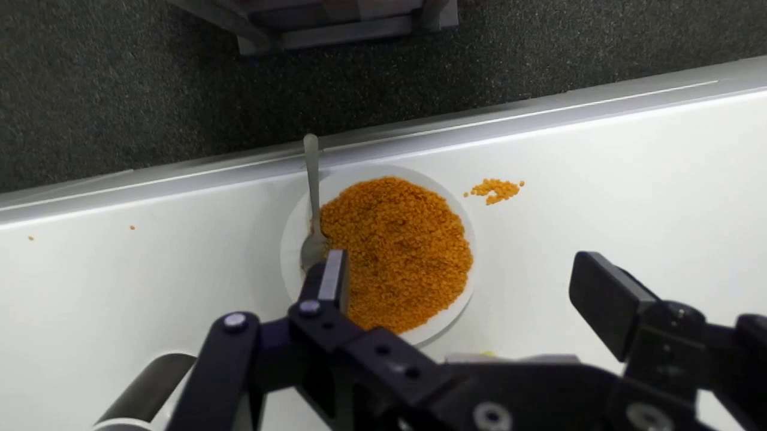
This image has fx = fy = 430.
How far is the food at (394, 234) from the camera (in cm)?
41.9
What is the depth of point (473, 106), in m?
1.241
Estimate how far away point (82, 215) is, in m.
0.406
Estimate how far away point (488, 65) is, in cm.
121.4
